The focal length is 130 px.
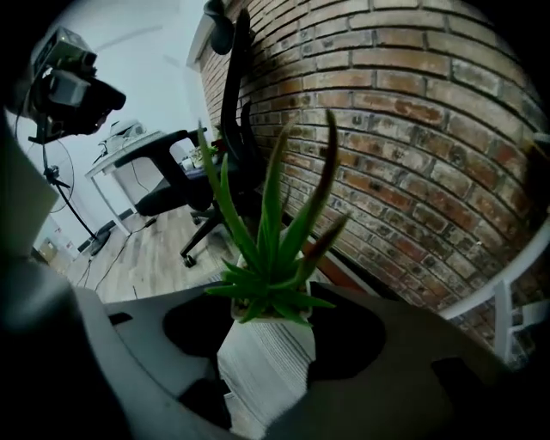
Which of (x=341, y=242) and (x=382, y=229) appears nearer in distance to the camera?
(x=382, y=229)

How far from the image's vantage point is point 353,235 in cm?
47.8

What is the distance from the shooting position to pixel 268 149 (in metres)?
0.66

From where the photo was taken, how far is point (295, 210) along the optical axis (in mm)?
738

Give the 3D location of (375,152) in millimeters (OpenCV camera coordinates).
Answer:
(280, -186, 278)

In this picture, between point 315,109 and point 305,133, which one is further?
point 305,133

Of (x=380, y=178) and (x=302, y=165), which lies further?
(x=302, y=165)

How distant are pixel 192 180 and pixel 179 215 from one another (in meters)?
0.93

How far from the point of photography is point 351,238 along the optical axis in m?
0.49

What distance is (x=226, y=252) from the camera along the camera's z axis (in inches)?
30.16

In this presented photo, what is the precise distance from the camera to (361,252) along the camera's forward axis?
47.8cm

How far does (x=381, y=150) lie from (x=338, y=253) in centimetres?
49.0

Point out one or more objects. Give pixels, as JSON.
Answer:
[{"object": "leaves", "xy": [268, 250]}, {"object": "pot", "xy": [264, 318]}]

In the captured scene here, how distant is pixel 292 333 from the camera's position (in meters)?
0.19

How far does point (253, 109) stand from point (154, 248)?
1213 mm

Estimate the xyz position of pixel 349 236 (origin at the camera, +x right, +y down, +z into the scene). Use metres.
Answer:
(0.318, 0.068, 0.500)

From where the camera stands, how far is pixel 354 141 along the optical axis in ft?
1.02

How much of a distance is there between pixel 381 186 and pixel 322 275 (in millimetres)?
305
